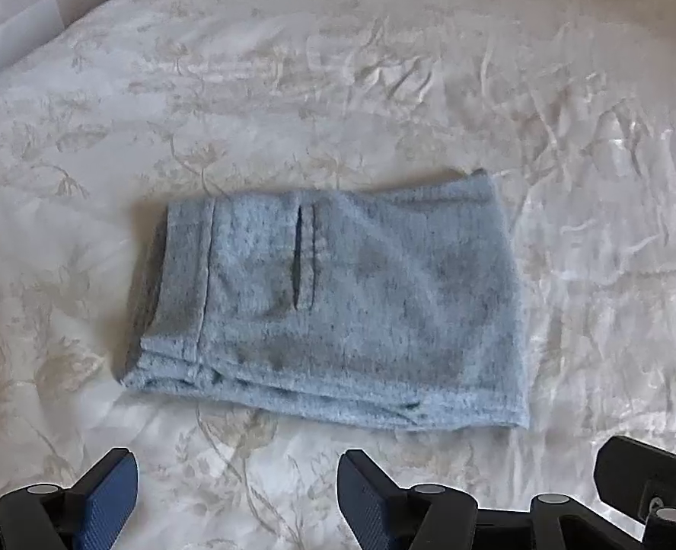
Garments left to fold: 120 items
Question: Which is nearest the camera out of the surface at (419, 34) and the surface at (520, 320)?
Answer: the surface at (520, 320)

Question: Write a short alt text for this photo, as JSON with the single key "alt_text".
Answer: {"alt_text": "A folded blue-grey garment lying on pale floral fabric, with dark gripper parts along the bottom edge."}

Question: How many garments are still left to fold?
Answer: 120 items

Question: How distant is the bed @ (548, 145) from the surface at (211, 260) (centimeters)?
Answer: 39.6 centimetres

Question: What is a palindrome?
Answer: A palindrome is a word or phrase that reads the same backwards as forwards, such as "level".

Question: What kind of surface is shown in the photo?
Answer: A wrinkled, pale floral fabric

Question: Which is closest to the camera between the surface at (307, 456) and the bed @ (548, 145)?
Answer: the surface at (307, 456)

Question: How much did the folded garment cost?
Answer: The photo doesn't show a price, so I can't tell what it cost.

